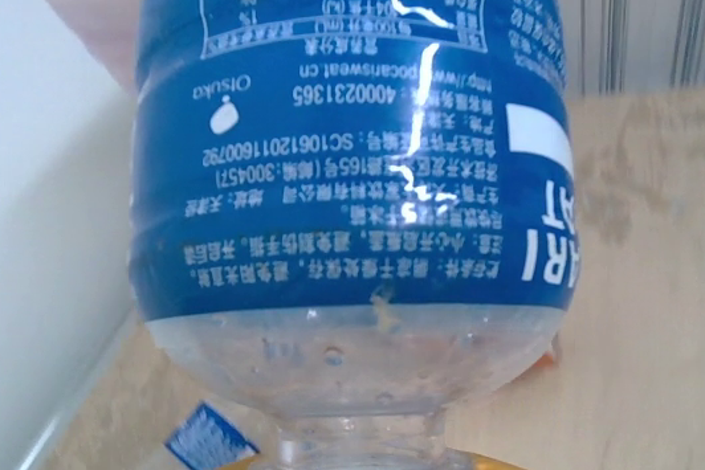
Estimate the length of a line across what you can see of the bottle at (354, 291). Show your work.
True size: about 6.0 cm
Endpoints: (135, 291), (571, 291)
Size in pixels = 571 - 135 = 436 px
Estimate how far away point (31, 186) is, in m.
0.55
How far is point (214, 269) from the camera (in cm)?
6.0
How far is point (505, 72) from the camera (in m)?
0.06
